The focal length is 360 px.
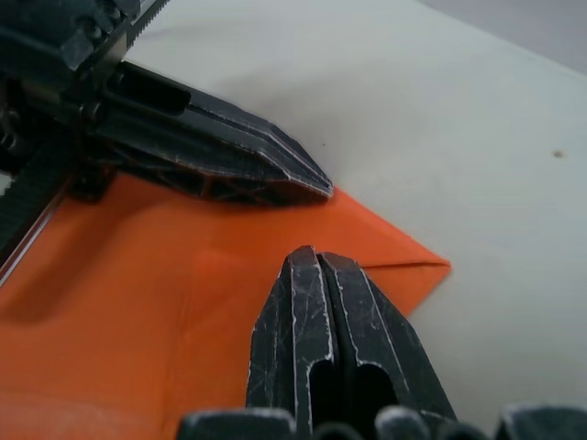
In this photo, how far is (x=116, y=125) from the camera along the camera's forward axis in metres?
0.098

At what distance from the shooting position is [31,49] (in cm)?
7.6

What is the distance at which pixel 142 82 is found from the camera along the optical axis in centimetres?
10.2

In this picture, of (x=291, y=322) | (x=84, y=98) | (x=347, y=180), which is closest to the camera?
(x=291, y=322)

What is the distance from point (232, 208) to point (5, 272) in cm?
6.3

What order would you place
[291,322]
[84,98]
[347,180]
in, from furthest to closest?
1. [347,180]
2. [84,98]
3. [291,322]

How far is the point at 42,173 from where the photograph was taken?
9.3 centimetres

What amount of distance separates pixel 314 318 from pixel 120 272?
76 millimetres

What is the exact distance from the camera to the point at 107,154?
103mm

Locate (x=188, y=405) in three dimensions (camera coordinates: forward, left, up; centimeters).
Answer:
(9.2, 2.7, -4.9)

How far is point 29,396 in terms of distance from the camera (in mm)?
95

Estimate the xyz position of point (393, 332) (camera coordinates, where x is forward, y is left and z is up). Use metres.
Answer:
(0.065, -0.018, -0.021)

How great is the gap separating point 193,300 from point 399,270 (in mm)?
62

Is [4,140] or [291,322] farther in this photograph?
[4,140]

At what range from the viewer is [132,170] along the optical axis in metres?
0.108

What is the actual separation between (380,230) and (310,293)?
0.053 metres

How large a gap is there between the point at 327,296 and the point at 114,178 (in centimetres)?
9.3

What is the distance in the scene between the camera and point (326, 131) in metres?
0.141

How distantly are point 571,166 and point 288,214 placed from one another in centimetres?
10.0

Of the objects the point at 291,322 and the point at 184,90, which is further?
the point at 184,90

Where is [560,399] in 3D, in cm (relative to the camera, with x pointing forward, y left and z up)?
(8.3, -6.2, -4.3)

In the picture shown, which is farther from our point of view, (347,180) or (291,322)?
(347,180)

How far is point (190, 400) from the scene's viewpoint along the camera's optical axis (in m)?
0.093
